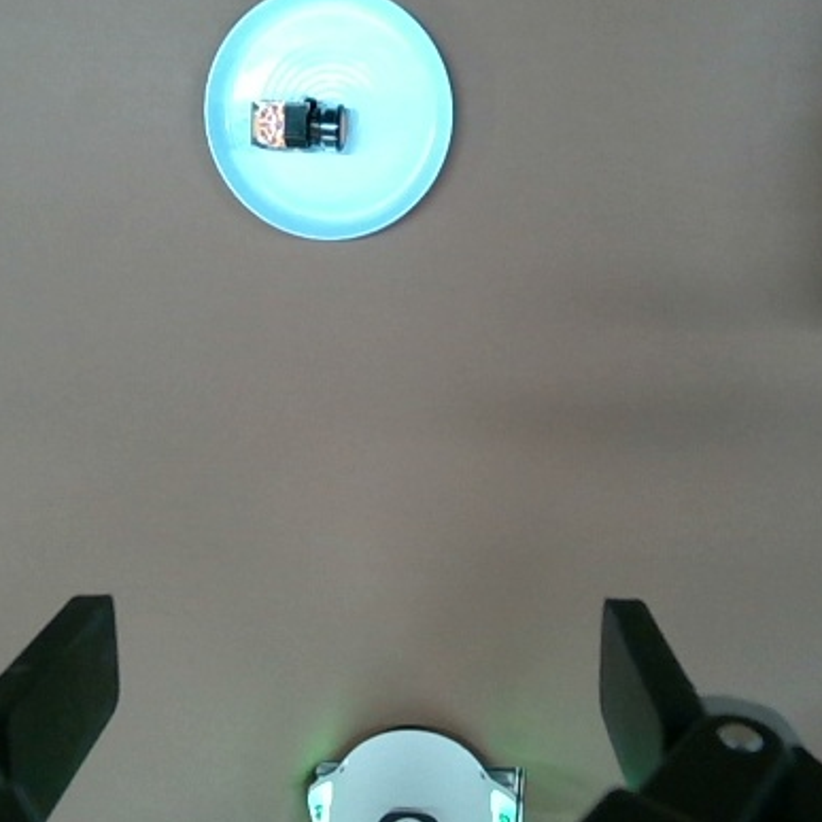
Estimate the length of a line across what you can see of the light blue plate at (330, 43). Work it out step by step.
Physical size ≈ 18.5 cm
Edge pixels: (204, 111), (451, 111)
Size in pixels = 451 − 204 = 247 px
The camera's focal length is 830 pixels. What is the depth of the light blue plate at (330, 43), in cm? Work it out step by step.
Depth = focal length × physical size / size in pixels = 830 × 18.5 / 247 = 62.2 cm
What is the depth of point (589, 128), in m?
0.623
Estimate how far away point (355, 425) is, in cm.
68.2
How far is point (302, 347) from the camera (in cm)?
67.0
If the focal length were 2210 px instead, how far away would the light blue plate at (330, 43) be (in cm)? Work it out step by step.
Depth = focal length × physical size / size in pixels = 2210 × 18.5 / 247 = 165.5 cm
